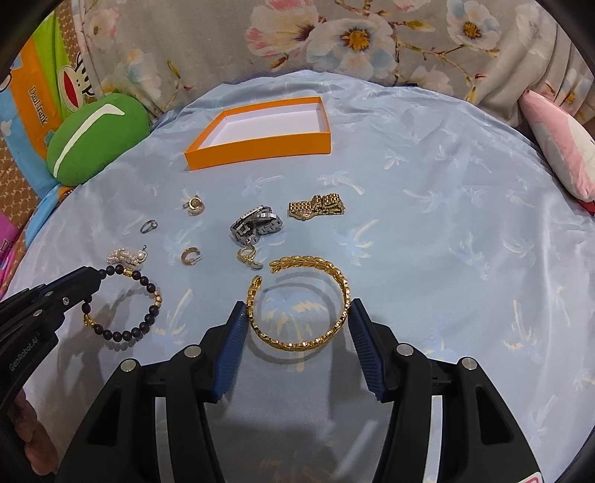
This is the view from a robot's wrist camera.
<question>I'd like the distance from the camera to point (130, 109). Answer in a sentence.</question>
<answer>Point (130, 109) lies at roughly 17.4 inches from the camera.</answer>
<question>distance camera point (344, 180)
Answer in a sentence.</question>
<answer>Relative to the camera, point (344, 180) sits at a depth of 9.5 inches.</answer>
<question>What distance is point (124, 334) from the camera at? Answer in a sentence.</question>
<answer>Point (124, 334) sits 5.0 inches from the camera.</answer>
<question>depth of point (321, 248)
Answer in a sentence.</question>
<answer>The distance from the camera to point (321, 248) is 7.1 inches.</answer>
